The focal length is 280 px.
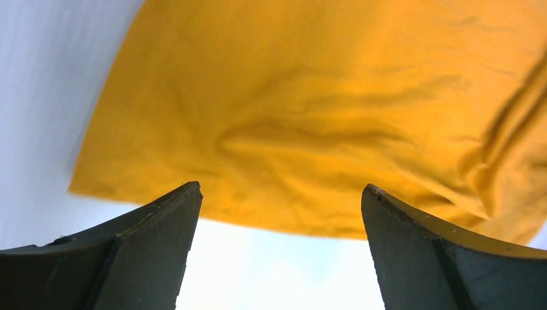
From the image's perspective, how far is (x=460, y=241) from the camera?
0.073 meters

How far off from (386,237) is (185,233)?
88 millimetres

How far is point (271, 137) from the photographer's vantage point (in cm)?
19.1

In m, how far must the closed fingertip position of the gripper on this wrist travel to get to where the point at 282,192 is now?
0.064

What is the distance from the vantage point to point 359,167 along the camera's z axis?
0.231 m

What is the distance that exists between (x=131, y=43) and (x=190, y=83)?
3.5 cm

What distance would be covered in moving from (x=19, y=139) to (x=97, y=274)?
11.8cm

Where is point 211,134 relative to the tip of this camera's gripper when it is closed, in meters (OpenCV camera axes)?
(-0.042, -0.032, 0.025)

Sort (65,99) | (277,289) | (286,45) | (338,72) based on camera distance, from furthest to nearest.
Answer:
(277,289)
(338,72)
(286,45)
(65,99)

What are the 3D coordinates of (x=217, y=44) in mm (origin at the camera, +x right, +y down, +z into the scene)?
(-34, -62, 156)

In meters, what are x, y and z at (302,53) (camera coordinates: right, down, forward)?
(0.015, -0.064, 0.175)

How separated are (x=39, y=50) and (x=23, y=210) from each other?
0.291 ft

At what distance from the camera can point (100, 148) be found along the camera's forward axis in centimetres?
15.5

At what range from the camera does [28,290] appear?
0.053 metres

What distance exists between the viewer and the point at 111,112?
0.149 m

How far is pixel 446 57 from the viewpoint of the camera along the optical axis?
0.219 metres

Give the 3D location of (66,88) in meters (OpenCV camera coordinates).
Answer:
(-0.106, -0.033, 0.138)

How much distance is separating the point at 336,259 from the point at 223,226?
0.128m

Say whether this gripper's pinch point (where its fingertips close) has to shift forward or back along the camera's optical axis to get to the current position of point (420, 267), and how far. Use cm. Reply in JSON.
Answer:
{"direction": "back", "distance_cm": 6.4}

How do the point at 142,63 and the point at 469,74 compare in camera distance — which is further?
the point at 469,74

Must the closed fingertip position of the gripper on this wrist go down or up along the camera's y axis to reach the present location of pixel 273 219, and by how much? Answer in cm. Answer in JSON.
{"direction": "down", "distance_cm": 3.2}

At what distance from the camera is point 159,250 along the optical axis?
10.1 centimetres

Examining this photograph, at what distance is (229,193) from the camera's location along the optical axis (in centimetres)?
19.7

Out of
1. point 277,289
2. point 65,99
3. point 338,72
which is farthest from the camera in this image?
point 277,289

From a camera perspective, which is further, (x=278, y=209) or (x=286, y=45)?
(x=278, y=209)

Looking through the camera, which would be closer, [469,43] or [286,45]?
[286,45]

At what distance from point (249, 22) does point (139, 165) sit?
0.346ft
